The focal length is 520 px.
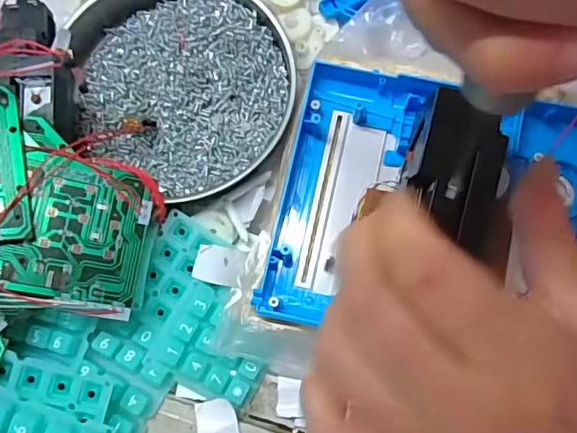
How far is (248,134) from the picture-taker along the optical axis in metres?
0.31

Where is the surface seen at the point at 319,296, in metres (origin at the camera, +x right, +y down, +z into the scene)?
(0.015, 0.040, 0.253)

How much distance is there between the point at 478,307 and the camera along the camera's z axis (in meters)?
0.14

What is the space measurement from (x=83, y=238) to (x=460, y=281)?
189mm

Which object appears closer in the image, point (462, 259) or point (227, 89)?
point (462, 259)

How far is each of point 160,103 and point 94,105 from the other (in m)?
0.04

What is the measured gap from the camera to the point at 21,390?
0.24 meters

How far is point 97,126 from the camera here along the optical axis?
0.31m

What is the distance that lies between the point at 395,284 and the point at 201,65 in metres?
0.22

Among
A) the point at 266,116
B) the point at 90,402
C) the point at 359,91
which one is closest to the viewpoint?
the point at 90,402

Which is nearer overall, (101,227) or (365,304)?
(365,304)

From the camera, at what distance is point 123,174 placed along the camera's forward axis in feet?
0.89

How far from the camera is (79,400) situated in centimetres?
24.5

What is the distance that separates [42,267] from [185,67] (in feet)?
0.46

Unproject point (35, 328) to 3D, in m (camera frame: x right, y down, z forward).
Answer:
(-0.128, 0.057, 0.265)

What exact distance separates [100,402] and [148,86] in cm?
17.8

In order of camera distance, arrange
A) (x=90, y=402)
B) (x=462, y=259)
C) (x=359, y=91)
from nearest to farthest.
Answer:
(x=462, y=259), (x=90, y=402), (x=359, y=91)

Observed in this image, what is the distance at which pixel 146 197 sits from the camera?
0.891 feet

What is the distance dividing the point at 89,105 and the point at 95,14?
0.05 m

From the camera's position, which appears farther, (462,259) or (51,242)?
(51,242)

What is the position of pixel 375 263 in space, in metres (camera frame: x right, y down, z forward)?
(0.026, 0.014, 0.151)

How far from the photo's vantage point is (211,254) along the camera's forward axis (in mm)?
274

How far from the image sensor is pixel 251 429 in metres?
0.26
